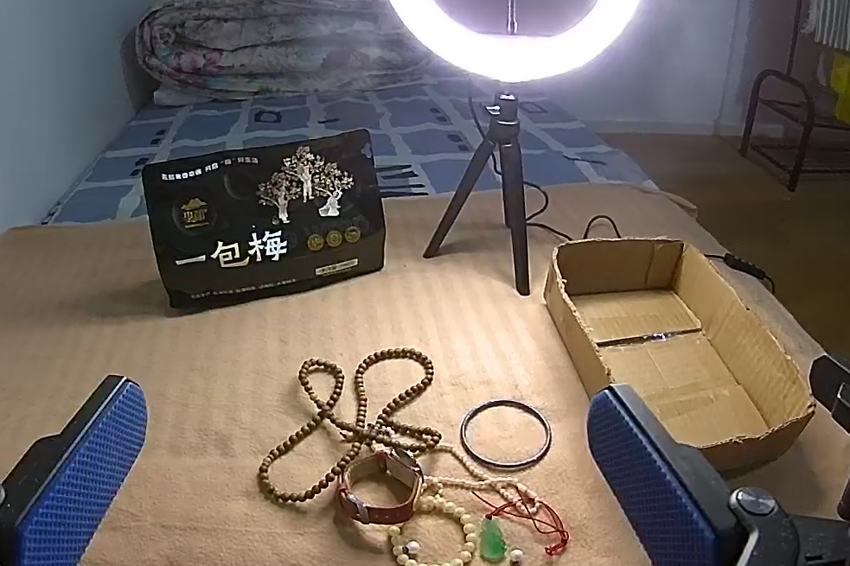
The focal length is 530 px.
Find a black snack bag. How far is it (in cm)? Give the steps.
Pixel: (276, 219)
Edges: (152, 239), (380, 201)
Apparent size = √((380 − 152)² + (239 − 201)²) = 231 px
Real size ≈ 23.6 cm
Depth = focal length × real size / apparent size = 530 × 23.6 / 231 = 54.1 cm
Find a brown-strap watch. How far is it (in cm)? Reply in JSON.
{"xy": [386, 461], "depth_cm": 35.4}
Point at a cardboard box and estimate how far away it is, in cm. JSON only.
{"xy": [642, 313], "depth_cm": 48.3}
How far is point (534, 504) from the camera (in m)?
0.323
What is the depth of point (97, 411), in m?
0.090
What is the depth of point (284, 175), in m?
0.521
